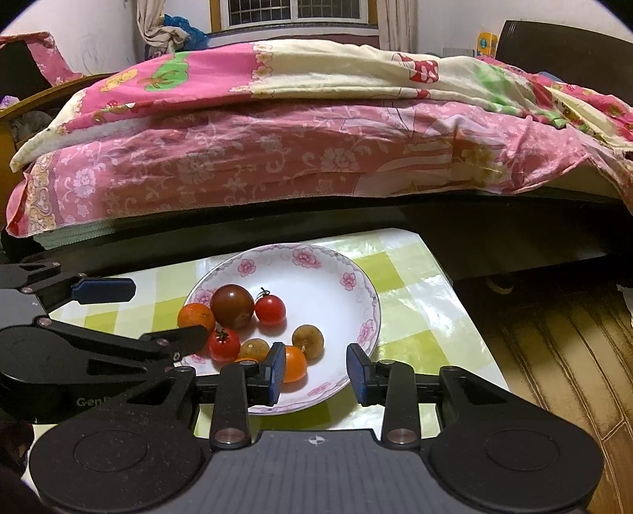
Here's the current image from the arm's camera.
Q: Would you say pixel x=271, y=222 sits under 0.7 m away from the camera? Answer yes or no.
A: yes
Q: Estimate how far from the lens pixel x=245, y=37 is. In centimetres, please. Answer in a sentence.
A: Seen from the camera, pixel x=245, y=37 lies at a depth of 188.7 cm.
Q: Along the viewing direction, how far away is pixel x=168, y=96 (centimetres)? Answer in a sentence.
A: From the lens, pixel x=168, y=96 is about 28.2 cm away.
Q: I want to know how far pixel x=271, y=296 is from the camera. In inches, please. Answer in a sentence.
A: Pixel x=271, y=296 sits 10.6 in from the camera.
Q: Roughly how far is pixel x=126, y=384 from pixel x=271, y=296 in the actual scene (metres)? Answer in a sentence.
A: The actual distance between pixel x=126, y=384 and pixel x=271, y=296 is close to 0.179 m.
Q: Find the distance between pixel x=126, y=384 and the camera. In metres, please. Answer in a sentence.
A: In camera coordinates, pixel x=126, y=384 has a depth of 0.095 m.
